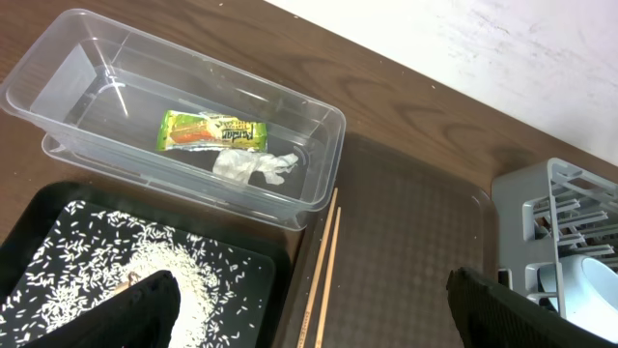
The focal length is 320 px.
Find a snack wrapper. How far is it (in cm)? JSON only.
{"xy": [207, 130], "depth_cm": 40.9}
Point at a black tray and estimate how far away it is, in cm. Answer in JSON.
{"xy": [63, 192], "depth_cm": 34.6}
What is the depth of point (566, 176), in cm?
48.5
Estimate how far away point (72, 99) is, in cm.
36.8
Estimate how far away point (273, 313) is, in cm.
36.7
